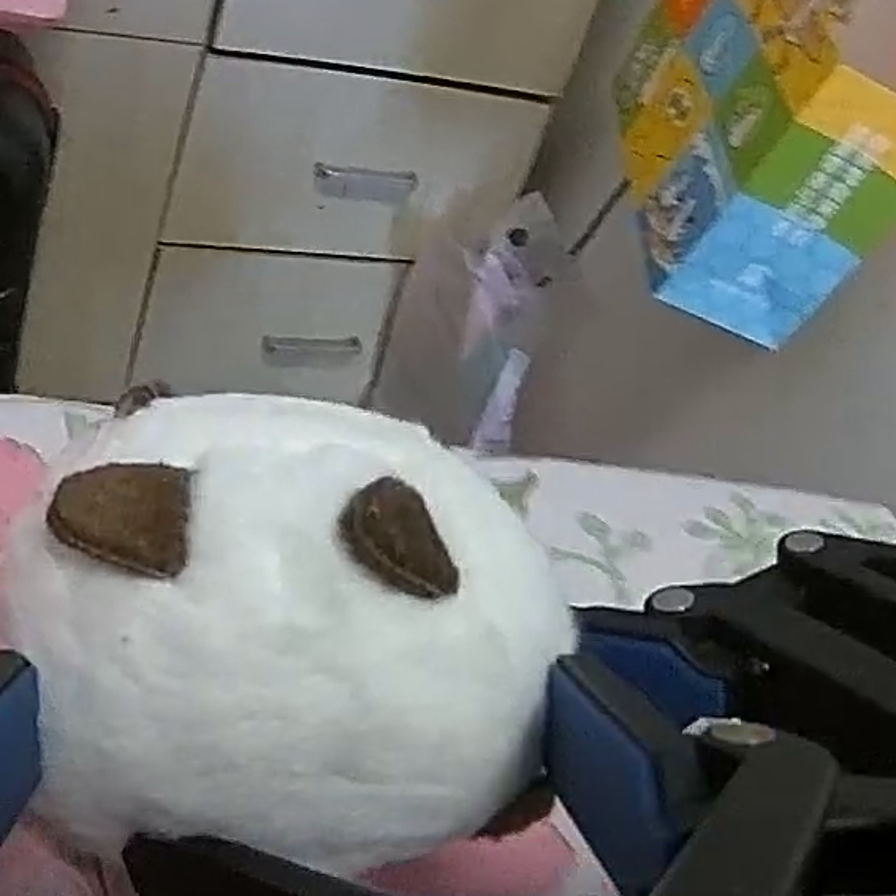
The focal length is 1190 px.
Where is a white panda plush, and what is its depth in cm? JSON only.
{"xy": [285, 621], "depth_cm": 13.1}
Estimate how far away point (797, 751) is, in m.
0.096
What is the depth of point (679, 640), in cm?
17.2
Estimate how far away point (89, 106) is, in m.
0.918
